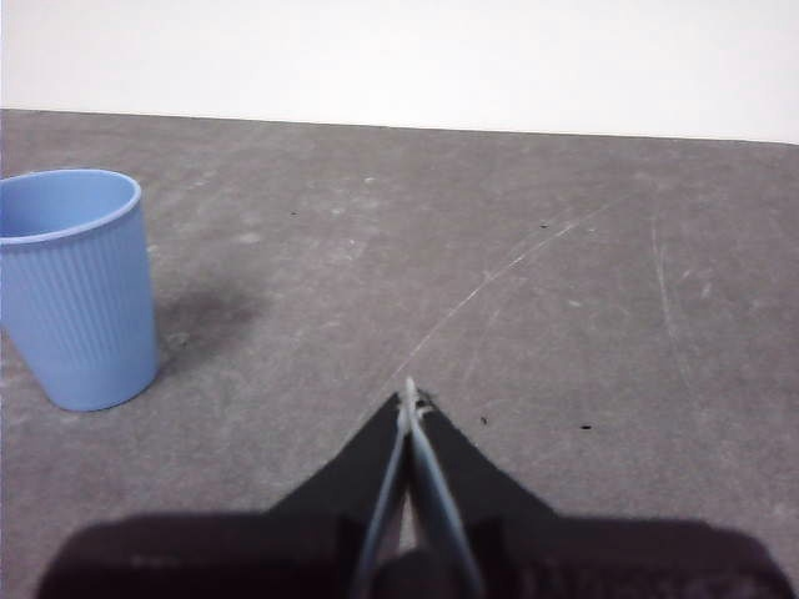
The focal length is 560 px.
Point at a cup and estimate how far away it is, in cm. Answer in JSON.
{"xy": [76, 292], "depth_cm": 25.0}
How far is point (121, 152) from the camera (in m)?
0.618
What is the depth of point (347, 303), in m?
0.383
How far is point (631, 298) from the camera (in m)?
0.395
